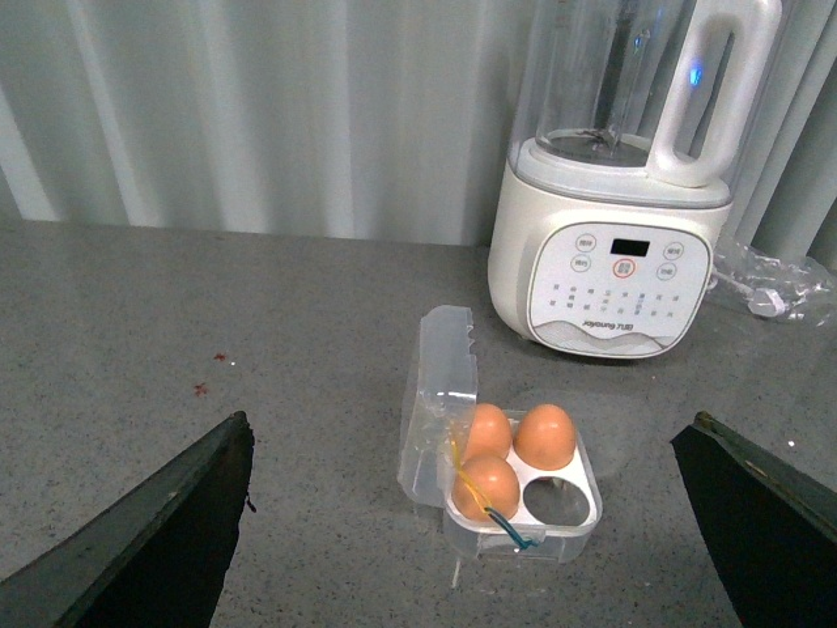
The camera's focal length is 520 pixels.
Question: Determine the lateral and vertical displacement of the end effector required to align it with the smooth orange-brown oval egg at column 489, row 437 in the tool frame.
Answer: 1.5 inches to the right, 6.7 inches down

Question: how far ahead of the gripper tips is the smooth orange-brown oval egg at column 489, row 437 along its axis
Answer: 7.3 inches

